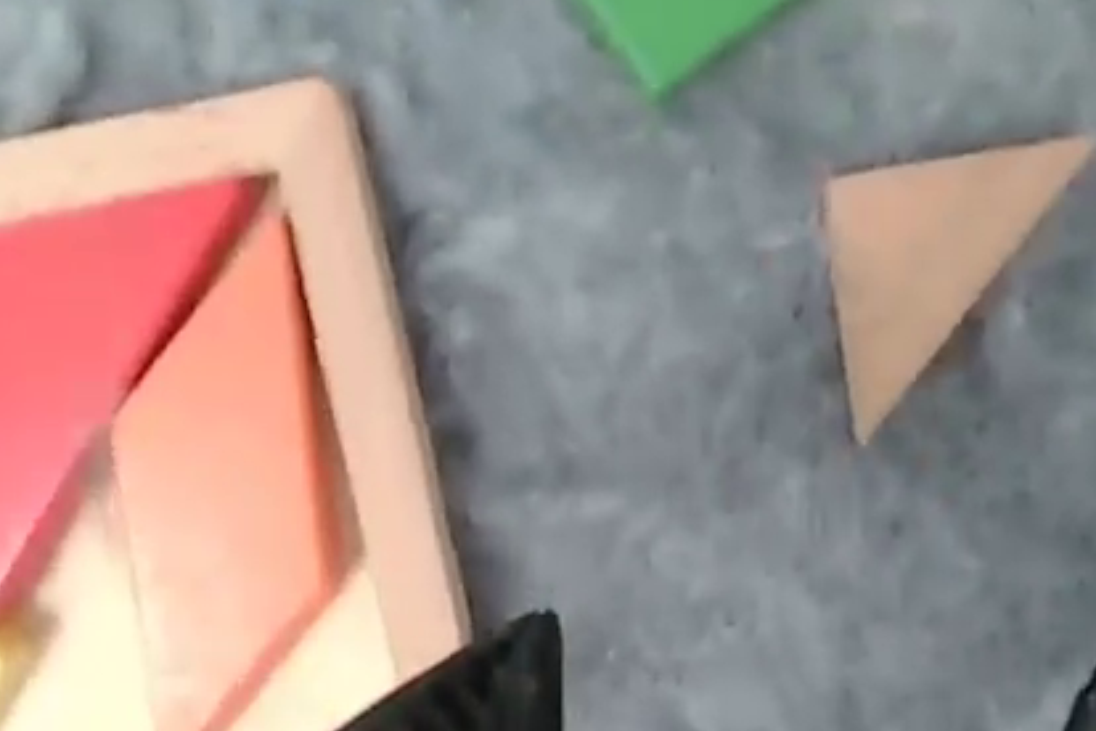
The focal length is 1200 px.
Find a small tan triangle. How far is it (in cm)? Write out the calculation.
Position in the image: (922, 234)
Edge pixels: (835, 181), (981, 295)
Size in pixels = √((981 - 835)² + (295 - 181)²) = 185 px
Real size ≈ 2.4 cm
Depth = focal length × real size / size in pixels = 1200 × 2.4 / 185 = 15.6 cm
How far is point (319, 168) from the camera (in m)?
0.15
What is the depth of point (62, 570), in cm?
16.6
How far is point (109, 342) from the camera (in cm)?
15.5
